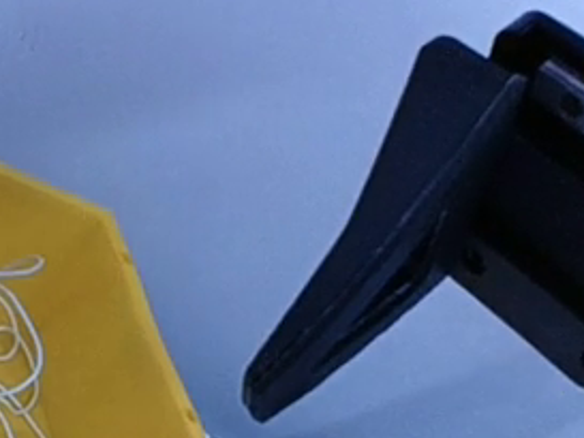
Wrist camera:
(1) Taking 20 cm as the threshold, is pixel <343, 210> beyond it from the camera?
Solution: yes
(2) Report the depth value at pixel <116, 26>. Use centimetres.
Solution: 40.8 cm
(3) Checking: how far is pixel <78, 266> from my camera right now? Use centimetres.
Solution: 34.3 cm
(4) Looking at this photo, what's the depth of pixel <343, 135>? Use centimetres.
Solution: 43.6 cm
(5) What distance is pixel <60, 65> from the camera at? Use centimetres.
Solution: 41.5 cm
